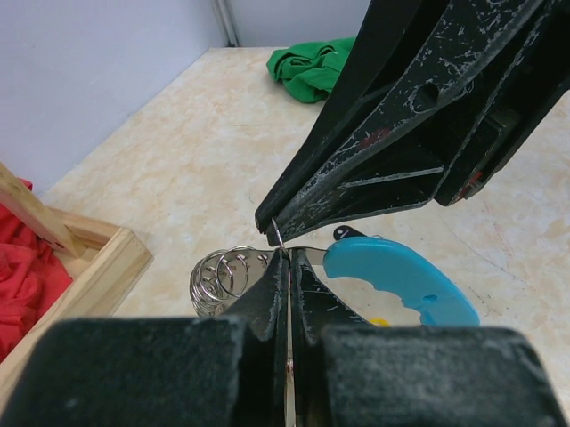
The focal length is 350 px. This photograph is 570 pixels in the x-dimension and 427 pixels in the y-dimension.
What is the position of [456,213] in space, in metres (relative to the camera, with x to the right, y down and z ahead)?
(0.173, -0.001, 0.358)

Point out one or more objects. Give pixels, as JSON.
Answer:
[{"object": "keyring", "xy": [235, 274]}]

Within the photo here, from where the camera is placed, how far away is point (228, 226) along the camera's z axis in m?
0.41

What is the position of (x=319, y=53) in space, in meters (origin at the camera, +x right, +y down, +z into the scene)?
(0.047, -0.256, 0.552)

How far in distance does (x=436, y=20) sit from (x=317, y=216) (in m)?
0.08

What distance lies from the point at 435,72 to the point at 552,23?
4.3 cm

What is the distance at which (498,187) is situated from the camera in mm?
369

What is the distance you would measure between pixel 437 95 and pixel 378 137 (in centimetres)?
2.2

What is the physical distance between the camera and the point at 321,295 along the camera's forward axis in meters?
0.10

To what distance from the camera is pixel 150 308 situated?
13.94 inches

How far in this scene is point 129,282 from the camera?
14.58 inches

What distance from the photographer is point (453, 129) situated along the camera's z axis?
131 mm

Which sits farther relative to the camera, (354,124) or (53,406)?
(354,124)

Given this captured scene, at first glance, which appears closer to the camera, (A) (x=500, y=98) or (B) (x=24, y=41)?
(A) (x=500, y=98)

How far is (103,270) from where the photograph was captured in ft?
1.11

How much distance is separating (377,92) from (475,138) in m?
0.04

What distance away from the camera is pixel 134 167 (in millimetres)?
531

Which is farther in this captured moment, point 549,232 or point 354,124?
point 549,232
